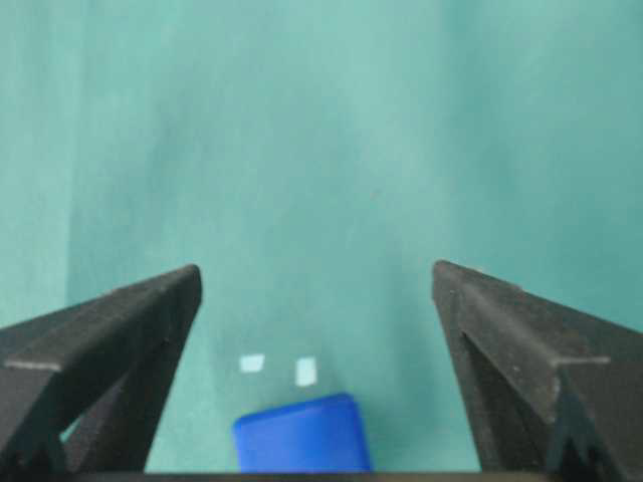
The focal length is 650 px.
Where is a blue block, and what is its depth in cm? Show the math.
Position in the image: (298, 436)
Edges: (236, 451), (365, 429)
Apparent size = sqrt((365 - 236)^2 + (451 - 429)^2) = 131 px
Actual size: about 4.5 cm
Depth = focal length * actual size / apparent size = 650 * 4.5 / 131 = 22.3 cm
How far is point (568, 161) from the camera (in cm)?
25.9
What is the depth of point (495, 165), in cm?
25.9
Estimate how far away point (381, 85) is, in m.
0.264
